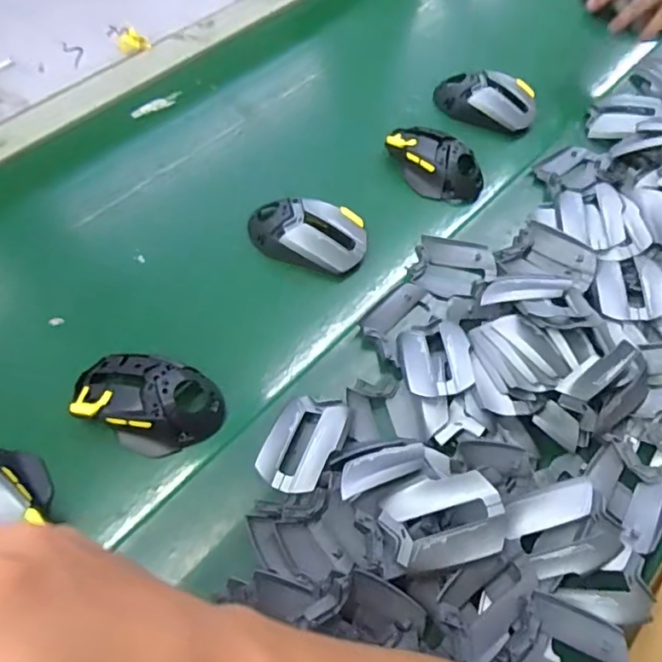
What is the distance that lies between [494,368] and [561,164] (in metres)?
0.29

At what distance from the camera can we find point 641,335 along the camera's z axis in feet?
1.54

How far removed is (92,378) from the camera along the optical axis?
0.46 meters

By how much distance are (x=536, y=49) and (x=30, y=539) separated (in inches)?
56.46

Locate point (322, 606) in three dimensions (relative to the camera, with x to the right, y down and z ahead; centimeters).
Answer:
(-0.5, 17.3, 35.6)

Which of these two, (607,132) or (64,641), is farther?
(607,132)

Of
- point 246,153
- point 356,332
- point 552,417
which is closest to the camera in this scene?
point 552,417

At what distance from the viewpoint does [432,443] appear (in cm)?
43.9

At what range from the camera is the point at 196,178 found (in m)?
0.74

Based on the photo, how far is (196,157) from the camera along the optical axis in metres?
0.72

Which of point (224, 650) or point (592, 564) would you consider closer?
point (224, 650)

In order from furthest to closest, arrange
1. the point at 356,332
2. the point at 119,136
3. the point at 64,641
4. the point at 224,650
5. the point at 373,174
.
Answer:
the point at 373,174 → the point at 119,136 → the point at 356,332 → the point at 224,650 → the point at 64,641

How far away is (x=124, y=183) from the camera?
689 mm

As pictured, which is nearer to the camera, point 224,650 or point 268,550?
point 224,650

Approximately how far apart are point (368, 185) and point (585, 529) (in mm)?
782

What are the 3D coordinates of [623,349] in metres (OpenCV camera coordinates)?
(0.236, 0.014, 0.439)

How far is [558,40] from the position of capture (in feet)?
4.12

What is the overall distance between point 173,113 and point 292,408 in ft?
1.37

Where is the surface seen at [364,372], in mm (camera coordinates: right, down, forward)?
(31, 36, 492)

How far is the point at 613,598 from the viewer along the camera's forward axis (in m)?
0.39

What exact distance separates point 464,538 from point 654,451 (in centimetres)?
19.9

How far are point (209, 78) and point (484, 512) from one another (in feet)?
1.89

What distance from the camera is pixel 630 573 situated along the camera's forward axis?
0.39 meters
